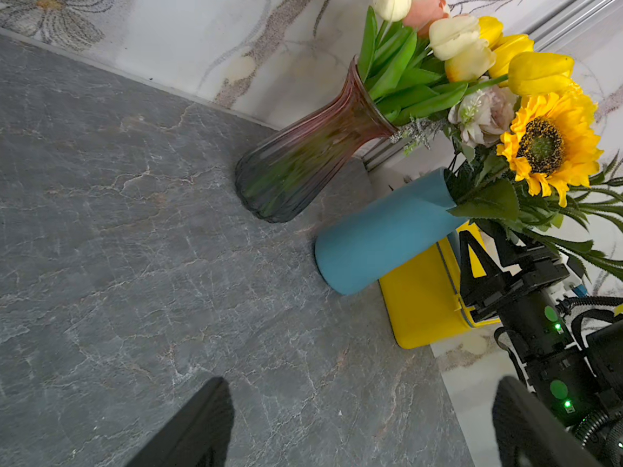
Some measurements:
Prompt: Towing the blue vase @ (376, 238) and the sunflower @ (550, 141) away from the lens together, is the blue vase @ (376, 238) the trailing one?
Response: No

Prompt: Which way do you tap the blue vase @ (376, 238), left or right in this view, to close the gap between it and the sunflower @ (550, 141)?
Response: Right

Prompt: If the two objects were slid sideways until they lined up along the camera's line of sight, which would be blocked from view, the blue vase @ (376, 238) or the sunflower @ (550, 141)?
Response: The blue vase

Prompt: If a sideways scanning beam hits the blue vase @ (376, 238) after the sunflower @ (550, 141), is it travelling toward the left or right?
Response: Left

